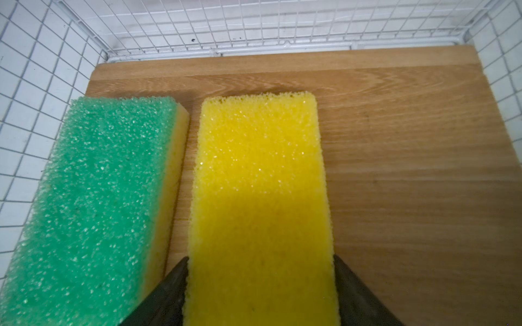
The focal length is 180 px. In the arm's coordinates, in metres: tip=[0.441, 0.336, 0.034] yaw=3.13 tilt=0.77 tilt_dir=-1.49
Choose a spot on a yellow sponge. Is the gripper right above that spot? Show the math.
Yellow sponge: pixel (261, 279)
Spot straight below the gripper: (258, 264)
Gap right in the image ≈ 0.003 m
Gap up in the image ≈ -0.003 m
Image right, in the arm's axes = (cos(yaw), sin(yaw)) = (cos(3.13), sin(3.13)) = (-1.000, 0.012)
Image up, in the arm's axes = (-sin(yaw), cos(yaw)) = (-0.012, -1.000)
Move = gap right × image right + gap up × image up = 0.003 × (-1.000, 0.012) + (-0.003) × (-0.012, -1.000) = (-0.003, 0.003) m
New position = tip + move = (0.441, 0.336) + (-0.003, 0.003) = (0.438, 0.339) m
Length of the move = √((-0.003)² + 0.003²) = 0.004 m
Lined up (within 0.02 m)? 0.004 < 0.02, so yes
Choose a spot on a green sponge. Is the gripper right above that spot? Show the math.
Green sponge: pixel (87, 265)
Spot straight below the gripper: (258, 264)
Gap right in the image ≈ -0.082 m
Gap up in the image ≈ 0.001 m
Image right, in the arm's axes = (cos(yaw), sin(yaw)) = (cos(3.13), sin(3.13)) = (-1.000, 0.012)
Image up, in the arm's axes = (-sin(yaw), cos(yaw)) = (-0.012, -1.000)
Move = gap right × image right + gap up × image up = -0.082 × (-1.000, 0.012) + 0.001 × (-0.012, -1.000) = (0.082, -0.002) m
New position = tip + move = (0.441, 0.336) + (0.082, -0.002) = (0.523, 0.334) m
Length of the move = √(0.082² + (-0.002)²) = 0.082 m
Lined up (within 0.02 m)? 0.082 ≥ 0.02, so no
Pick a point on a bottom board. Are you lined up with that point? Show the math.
Bottom board: pixel (425, 174)
Spot straight below the gripper: (258, 264)
Gap right in the image ≈ 0.099 m
Gap up in the image ≈ 0.043 m
Image right, in the arm's axes = (cos(yaw), sin(yaw)) = (cos(3.13), sin(3.13)) = (-1.000, 0.012)
Image up, in the arm's axes = (-sin(yaw), cos(yaw)) = (-0.012, -1.000)
Move = gap right × image right + gap up × image up = 0.099 × (-1.000, 0.012) + 0.043 × (-0.012, -1.000) = (-0.100, -0.042) m
New position = tip + move = (0.441, 0.336) + (-0.100, -0.042) = (0.341, 0.294) m
Length of the move = √((-0.100)² + (-0.042)²) = 0.108 m
Lined up (within 0.02 m)? 0.108 ≥ 0.02, so no
